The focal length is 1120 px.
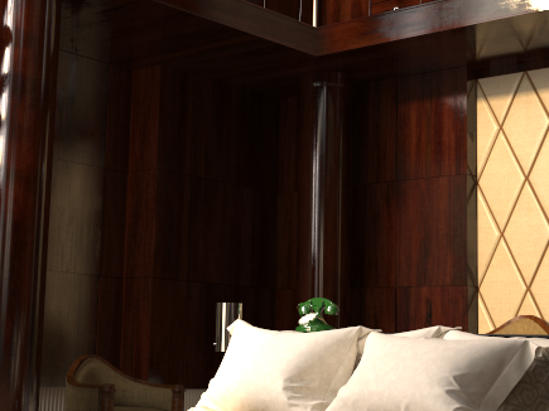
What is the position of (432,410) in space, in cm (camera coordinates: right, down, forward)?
(39, 50, 281)

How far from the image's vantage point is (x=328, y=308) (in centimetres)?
413

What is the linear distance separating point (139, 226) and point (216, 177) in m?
0.61

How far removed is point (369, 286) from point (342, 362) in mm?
3330

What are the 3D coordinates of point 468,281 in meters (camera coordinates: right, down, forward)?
(1.04, 0.41, 6.13)

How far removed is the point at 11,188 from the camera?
4678 mm

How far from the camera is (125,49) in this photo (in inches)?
239

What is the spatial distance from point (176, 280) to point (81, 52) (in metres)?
1.39

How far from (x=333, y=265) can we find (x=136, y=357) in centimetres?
121

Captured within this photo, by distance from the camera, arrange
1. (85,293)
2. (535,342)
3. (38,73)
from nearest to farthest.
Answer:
(535,342) < (38,73) < (85,293)

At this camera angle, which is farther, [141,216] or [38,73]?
[141,216]

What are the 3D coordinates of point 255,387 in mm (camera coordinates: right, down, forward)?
(-55, 520, 3214)

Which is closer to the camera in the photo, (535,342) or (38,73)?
(535,342)

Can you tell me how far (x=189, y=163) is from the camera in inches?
255

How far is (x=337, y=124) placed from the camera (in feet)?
21.1

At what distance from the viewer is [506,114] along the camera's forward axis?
620cm

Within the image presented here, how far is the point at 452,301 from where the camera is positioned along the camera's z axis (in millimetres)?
6166

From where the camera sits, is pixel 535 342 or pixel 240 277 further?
pixel 240 277

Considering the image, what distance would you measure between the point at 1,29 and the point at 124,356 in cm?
220

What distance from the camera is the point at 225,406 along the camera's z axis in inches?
130

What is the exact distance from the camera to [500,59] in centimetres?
615

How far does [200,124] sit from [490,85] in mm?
1663

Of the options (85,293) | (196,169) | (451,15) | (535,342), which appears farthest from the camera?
(196,169)
